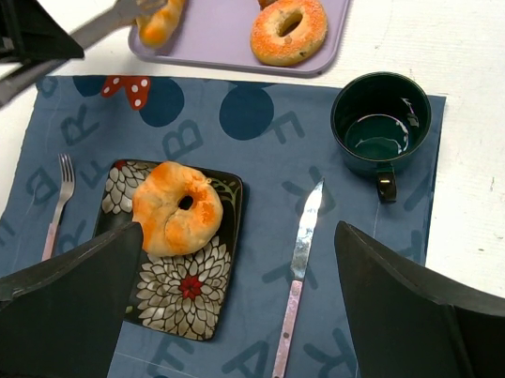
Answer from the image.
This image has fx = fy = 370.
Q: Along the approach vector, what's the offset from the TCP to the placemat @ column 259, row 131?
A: The placemat: 26.3 cm.
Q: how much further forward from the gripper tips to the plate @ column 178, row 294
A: Roughly 9.8 cm ahead of the tips.
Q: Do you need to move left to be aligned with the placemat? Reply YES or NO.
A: NO
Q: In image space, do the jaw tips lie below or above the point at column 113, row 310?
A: The jaw tips appear above the point at column 113, row 310 in the photo.
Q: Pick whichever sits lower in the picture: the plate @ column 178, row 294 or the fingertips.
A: In the picture, the plate @ column 178, row 294 appears lower than the fingertips.
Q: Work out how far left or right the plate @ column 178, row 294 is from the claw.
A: Best guess: 8.2 cm to the left.
